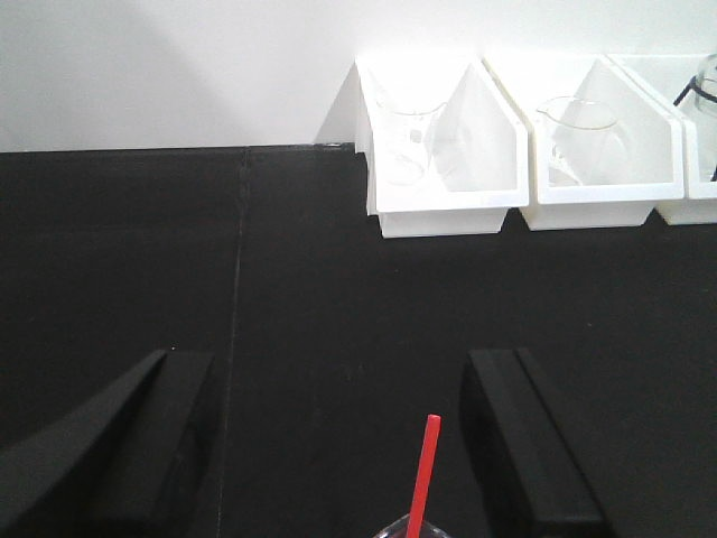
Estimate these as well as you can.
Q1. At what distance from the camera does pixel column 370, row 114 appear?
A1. About 57.0 cm.

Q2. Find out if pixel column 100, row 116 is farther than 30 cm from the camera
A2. Yes.

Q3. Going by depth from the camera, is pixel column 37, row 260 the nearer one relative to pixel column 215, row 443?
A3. No.

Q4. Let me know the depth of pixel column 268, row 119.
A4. About 71.9 cm.

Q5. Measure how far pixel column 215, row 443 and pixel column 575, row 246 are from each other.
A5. About 40.8 cm.

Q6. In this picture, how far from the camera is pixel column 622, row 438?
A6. About 41.8 cm.

